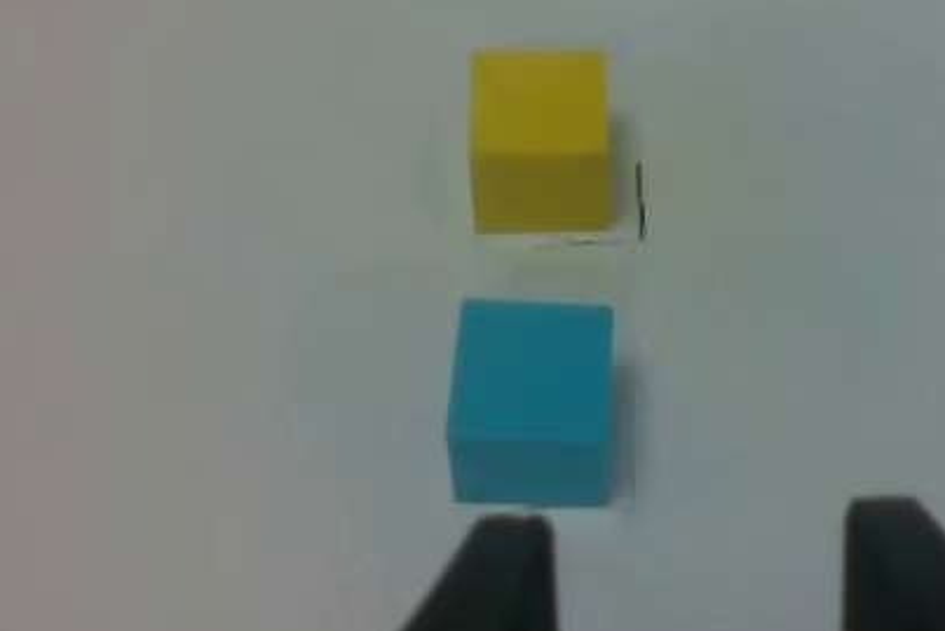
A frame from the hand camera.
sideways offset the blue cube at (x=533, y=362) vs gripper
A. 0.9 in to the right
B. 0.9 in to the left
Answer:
B.
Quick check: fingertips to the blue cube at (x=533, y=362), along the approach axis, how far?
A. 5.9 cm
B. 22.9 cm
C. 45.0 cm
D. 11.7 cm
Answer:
B.
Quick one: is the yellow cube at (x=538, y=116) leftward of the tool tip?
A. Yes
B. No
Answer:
A.
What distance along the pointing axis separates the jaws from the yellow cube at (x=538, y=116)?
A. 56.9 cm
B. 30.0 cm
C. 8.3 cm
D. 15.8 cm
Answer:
B.
